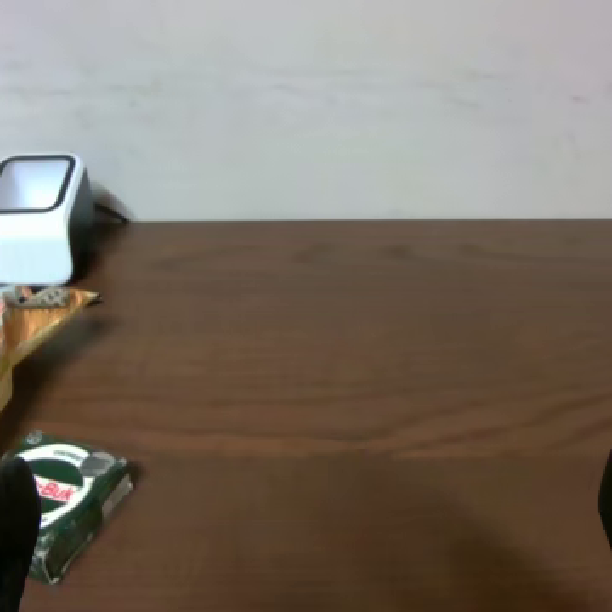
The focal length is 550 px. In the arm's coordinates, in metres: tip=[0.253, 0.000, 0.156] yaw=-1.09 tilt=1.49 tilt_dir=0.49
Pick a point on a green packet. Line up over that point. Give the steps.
Green packet: at (82, 476)
Where the gripper would land: below the image
Offset right in the image ≈ -0.118 m
Offset up in the image ≈ 0.131 m
Image right, in the arm's axes = (cos(yaw), sin(yaw)) = (cos(-1.09), sin(-1.09)) = (0.462, -0.887)
Image up, in the arm's axes = (-sin(yaw), cos(yaw)) = (0.887, 0.462)
Move = offset right × image right + offset up × image up = -0.118 × (0.462, -0.887) + 0.131 × (0.887, 0.462) = (0.062, 0.165) m
Goal = tip + move = (0.253, 0.000) + (0.062, 0.165) = (0.315, 0.165) m
Distance to move = √(0.062² + 0.165²) = 0.176 m
Lined up before the move (within 0.02 m)? 0.176 ≥ 0.02, so no
